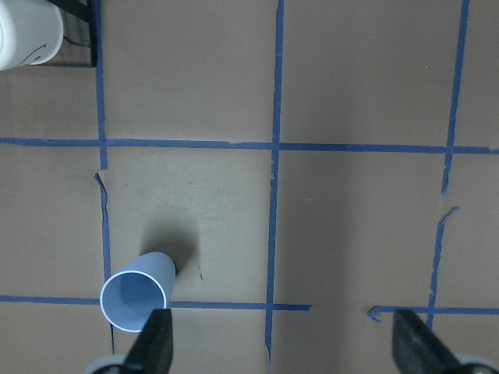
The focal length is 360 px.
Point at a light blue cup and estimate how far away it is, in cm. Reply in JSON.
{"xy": [139, 290], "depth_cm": 50.9}
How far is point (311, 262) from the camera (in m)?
0.53
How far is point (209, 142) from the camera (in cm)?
50.4
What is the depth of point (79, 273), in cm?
53.7
